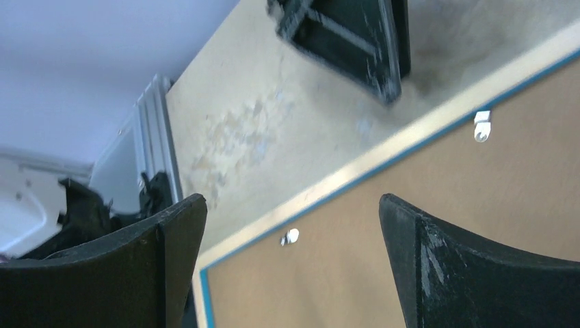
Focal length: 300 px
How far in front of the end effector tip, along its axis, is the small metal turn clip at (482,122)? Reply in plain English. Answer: The small metal turn clip at (482,122): 6.4 centimetres.
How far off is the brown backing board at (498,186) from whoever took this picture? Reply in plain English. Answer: I'd estimate 18.3 centimetres.
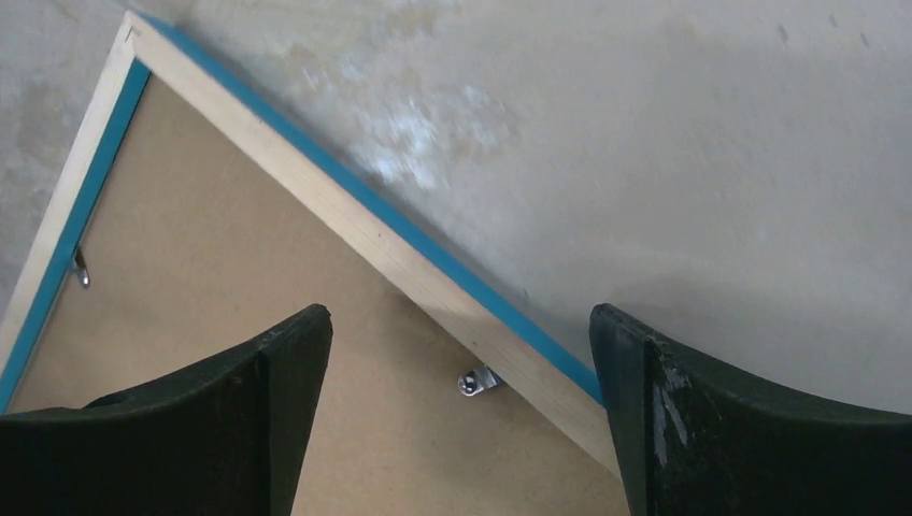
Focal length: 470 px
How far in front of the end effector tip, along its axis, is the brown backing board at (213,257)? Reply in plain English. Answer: The brown backing board at (213,257): 5.2 centimetres.
